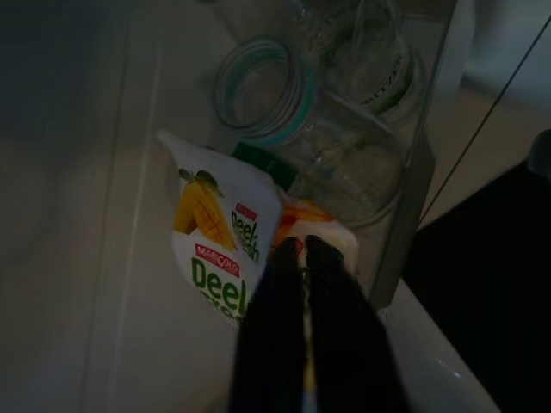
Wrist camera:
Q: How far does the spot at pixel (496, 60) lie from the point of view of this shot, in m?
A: 0.491
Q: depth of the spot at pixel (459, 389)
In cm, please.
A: 53.7
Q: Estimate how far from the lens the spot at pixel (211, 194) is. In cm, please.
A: 14.7
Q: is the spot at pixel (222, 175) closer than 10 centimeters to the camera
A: no
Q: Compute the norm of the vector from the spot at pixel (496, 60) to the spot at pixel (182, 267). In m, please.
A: 0.533
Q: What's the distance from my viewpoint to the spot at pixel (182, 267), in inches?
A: 7.7
